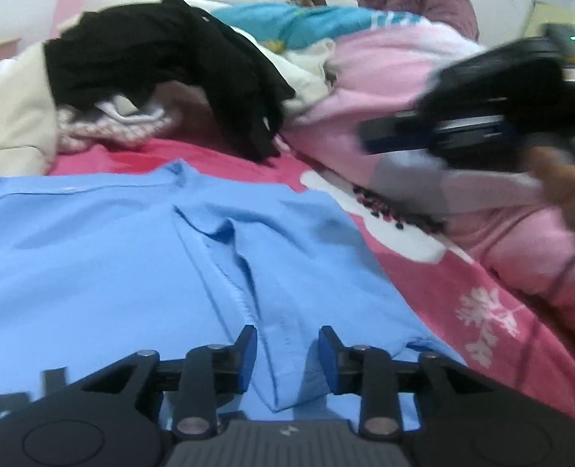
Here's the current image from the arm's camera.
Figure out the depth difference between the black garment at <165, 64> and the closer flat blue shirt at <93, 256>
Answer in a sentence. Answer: The distance from the camera to the black garment at <165, 64> minus the distance to the flat blue shirt at <93, 256> comes out to 11.8 cm.
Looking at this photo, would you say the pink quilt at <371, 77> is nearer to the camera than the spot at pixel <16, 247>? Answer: No
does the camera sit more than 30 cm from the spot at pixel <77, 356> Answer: No
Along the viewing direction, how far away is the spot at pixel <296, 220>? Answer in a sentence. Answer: The spot at pixel <296, 220> has a depth from the camera of 24.5 cm.
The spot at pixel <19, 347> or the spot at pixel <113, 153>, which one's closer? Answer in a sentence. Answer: Comparing the spot at pixel <113, 153> and the spot at pixel <19, 347>, the smaller distance from the camera belongs to the spot at pixel <19, 347>.
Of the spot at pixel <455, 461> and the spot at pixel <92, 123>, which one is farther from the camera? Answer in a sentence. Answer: From the camera's viewpoint, the farther of the spot at pixel <92, 123> and the spot at pixel <455, 461> is the spot at pixel <92, 123>.
